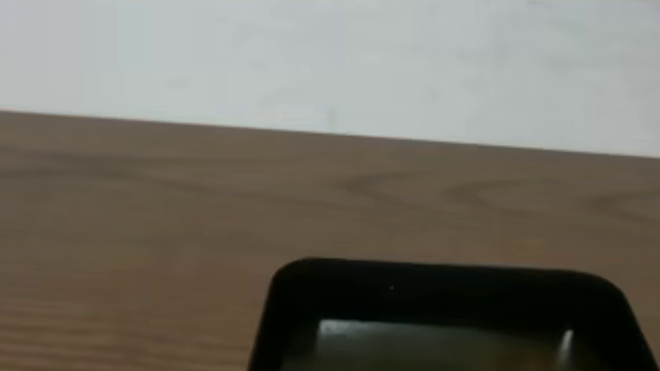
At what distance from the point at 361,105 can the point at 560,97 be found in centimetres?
17.2

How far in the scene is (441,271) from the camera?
0.350 meters

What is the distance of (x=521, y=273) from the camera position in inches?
13.55

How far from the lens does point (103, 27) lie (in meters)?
0.589

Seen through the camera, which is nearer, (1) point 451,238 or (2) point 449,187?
(1) point 451,238

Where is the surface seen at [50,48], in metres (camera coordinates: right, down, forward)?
(-0.231, -0.113, 0.604)

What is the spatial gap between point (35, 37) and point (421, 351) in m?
0.440

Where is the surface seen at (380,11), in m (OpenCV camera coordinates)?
(0.043, -0.140, 0.550)

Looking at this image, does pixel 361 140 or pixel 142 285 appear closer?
pixel 142 285

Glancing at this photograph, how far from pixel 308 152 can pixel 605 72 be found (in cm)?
26.0

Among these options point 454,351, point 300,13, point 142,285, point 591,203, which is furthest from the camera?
point 300,13

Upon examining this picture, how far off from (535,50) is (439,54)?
0.262 ft

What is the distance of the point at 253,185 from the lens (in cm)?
51.8

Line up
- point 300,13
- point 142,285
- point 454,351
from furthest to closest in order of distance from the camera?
point 300,13
point 142,285
point 454,351

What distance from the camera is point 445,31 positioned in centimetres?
55.0

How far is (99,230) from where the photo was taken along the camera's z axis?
460 mm

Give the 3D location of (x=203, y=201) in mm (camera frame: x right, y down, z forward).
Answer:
(-88, 13, 495)

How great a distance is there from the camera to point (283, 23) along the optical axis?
566 millimetres

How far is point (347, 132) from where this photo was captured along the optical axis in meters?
0.600

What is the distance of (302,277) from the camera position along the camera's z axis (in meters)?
0.355

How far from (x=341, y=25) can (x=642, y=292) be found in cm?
31.6

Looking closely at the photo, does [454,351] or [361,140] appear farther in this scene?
[361,140]

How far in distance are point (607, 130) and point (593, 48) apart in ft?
0.250
